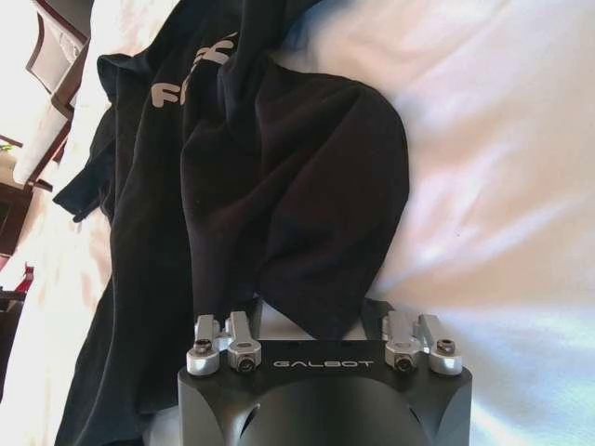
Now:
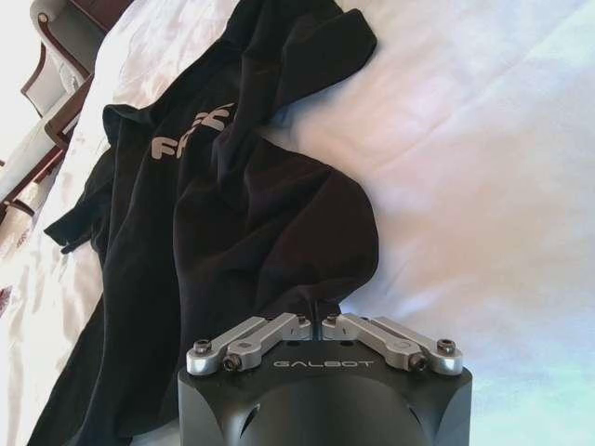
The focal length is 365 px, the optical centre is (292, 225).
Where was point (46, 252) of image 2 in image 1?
[62, 223]
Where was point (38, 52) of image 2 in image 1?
[37, 24]
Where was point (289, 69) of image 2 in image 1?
out of view
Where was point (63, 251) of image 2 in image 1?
[75, 219]
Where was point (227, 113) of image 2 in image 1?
[231, 44]
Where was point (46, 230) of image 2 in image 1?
[54, 199]
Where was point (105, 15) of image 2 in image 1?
out of view
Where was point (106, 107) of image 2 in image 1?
[99, 59]
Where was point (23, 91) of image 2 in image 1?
[28, 68]
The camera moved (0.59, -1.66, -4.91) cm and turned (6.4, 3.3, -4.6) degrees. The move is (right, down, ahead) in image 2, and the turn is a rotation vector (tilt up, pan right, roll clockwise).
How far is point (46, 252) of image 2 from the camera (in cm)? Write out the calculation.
Match in image 1: (62, 223)
Lens distortion: small
Corrected for the turn = (62, 223) rotated by (-6.4, -3.3, 4.6) degrees = (30, 244)
Disparity in x = 30 - 46 = -16 px
Pixels from centre = 30 - 292 = -262 px
Depth = (focal length * move right - pixels from centre * move ahead) / disparity = (365 * 0.59 - (-262) * (-4.91)) / (-16) = (215.35 - 1286.42) / (-16) = -1071.07 / (-16) = 66.9 cm
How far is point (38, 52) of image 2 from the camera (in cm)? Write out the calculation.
Match in image 1: (37, 24)
Lens distortion: small
Corrected for the turn = (37, 24) rotated by (-6.4, -3.3, 4.6) degrees = (36, 48)
Disparity in y = 48 - 52 = -4 px, too small to triangulate
Depth by eye ≈ 313.5 cm
